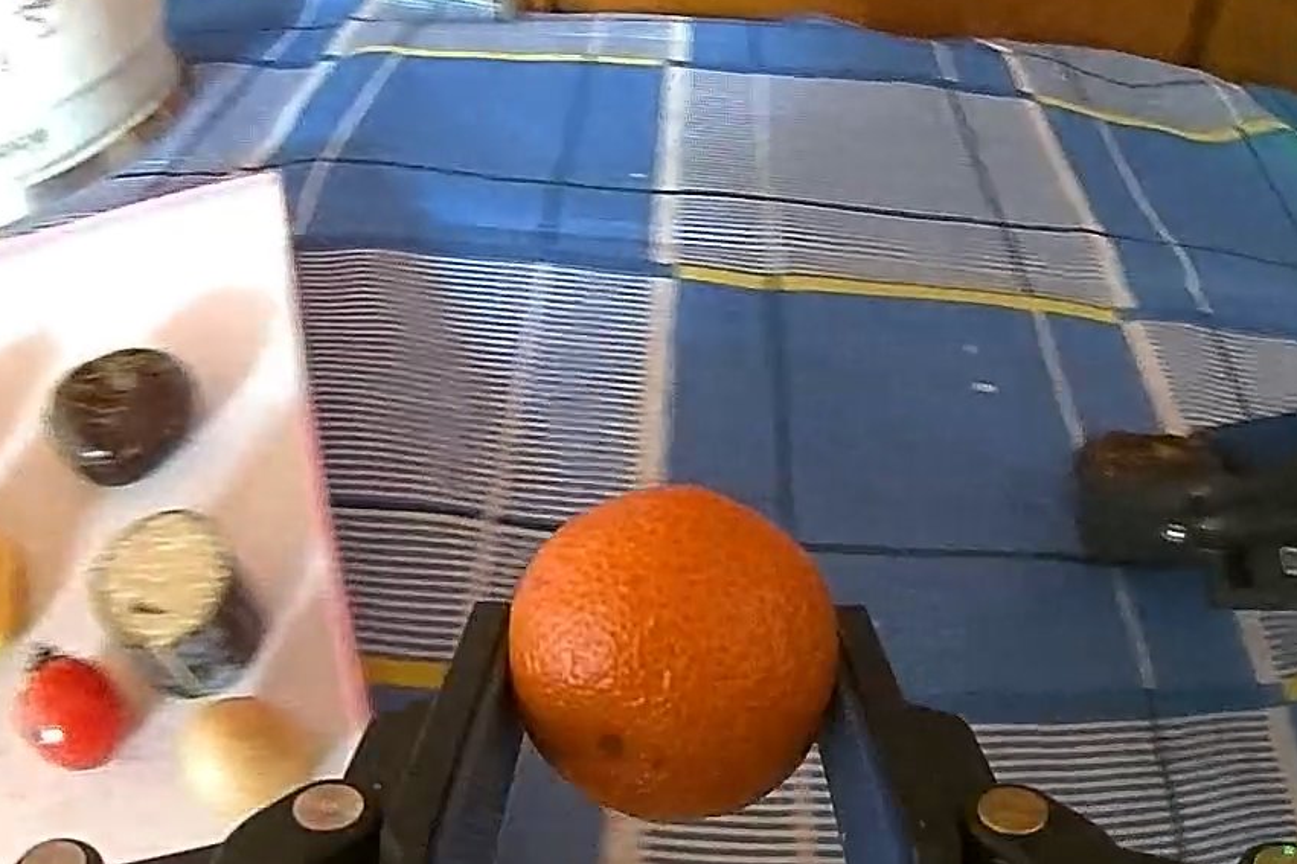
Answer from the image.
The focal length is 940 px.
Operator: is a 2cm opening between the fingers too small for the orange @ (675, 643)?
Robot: yes
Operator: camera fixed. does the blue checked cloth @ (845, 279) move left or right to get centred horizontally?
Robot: left
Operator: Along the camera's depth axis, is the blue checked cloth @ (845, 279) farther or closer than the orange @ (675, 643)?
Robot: farther
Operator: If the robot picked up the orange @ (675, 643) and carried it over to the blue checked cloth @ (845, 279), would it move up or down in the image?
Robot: up
